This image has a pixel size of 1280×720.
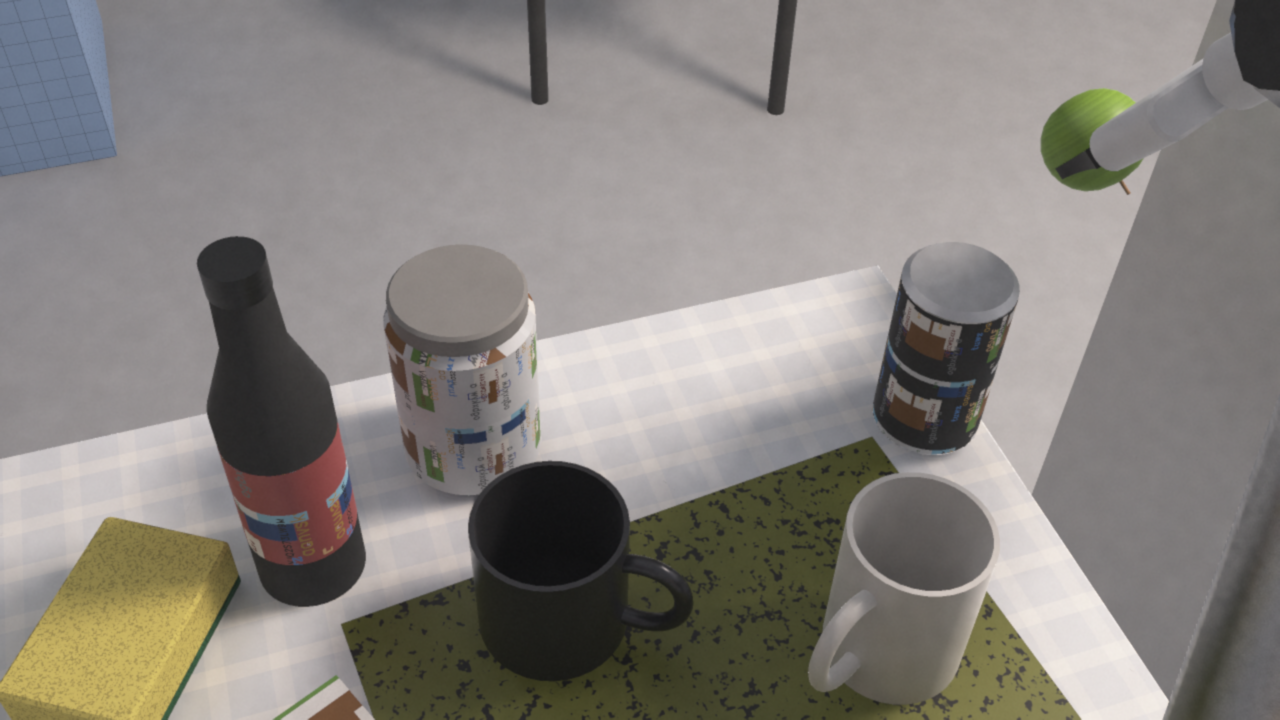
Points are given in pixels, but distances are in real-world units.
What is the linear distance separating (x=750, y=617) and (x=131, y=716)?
322mm

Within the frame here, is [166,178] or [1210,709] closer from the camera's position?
[1210,709]

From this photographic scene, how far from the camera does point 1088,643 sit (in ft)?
2.425

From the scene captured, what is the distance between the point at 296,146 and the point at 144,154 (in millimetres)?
228

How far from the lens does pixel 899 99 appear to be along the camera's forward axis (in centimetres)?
220.4

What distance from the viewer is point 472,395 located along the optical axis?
0.731 metres

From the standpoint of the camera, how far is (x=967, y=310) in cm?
74.2

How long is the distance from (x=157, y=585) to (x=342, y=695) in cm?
11.6

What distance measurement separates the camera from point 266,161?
205.9 cm

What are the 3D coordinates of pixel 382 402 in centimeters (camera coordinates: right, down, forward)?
(-16.2, 2.7, 84.9)

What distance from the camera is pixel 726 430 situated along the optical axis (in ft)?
2.753

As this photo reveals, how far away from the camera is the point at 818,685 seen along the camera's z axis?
668 mm

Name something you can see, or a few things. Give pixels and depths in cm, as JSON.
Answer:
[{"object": "can", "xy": [943, 346], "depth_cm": 75.7}]

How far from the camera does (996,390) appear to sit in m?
1.764

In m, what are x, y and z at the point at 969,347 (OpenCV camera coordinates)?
(0.184, -0.007, 0.755)

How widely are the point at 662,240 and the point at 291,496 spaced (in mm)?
1317

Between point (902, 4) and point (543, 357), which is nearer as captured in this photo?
point (543, 357)

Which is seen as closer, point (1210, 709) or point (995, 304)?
point (1210, 709)
